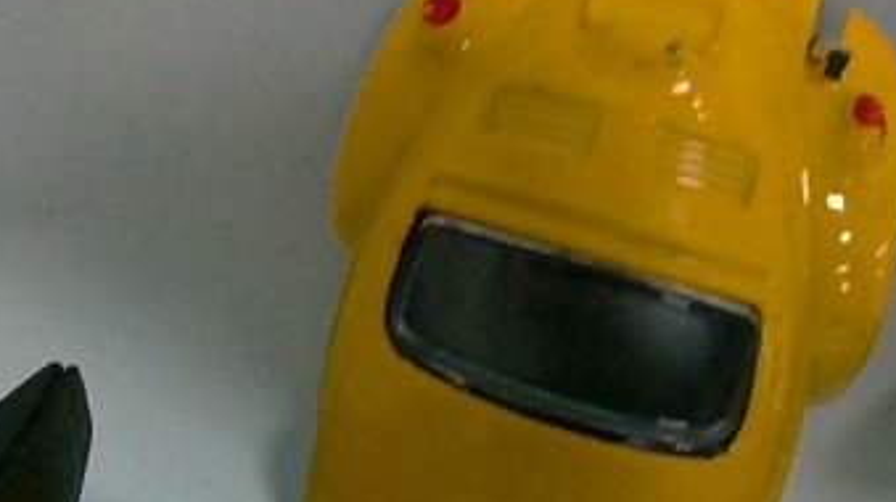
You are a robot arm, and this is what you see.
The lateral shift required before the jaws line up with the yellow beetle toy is 0.5 centimeters to the right.
